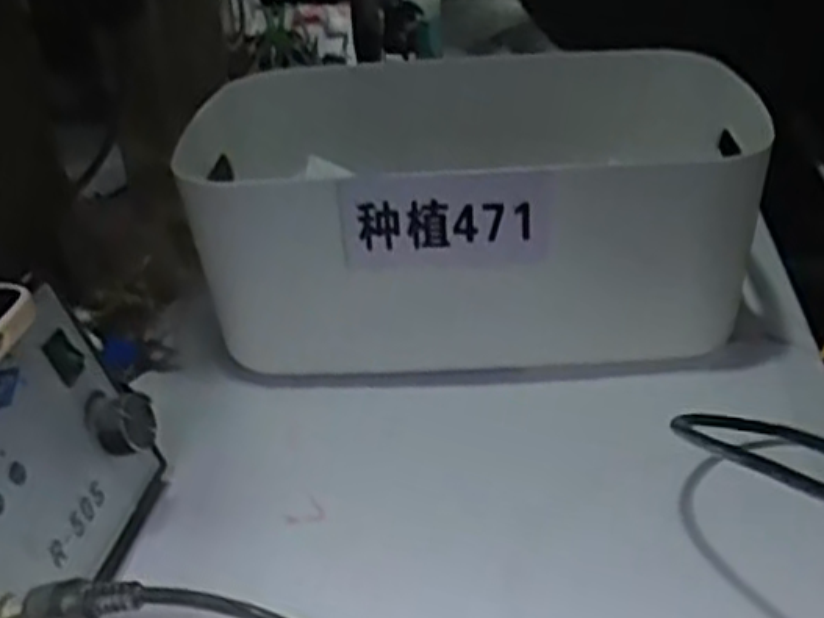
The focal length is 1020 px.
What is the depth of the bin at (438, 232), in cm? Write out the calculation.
Opposite edges: (180, 198), (767, 176)
Actual span ≈ 34.5 cm
Span in pixels = √((767 - 180)² + (198 - 176)²) = 587 px
Distance from the camera = focal length × actual span / span in pixels = 1020 × 34.5 / 587 = 59.9 cm
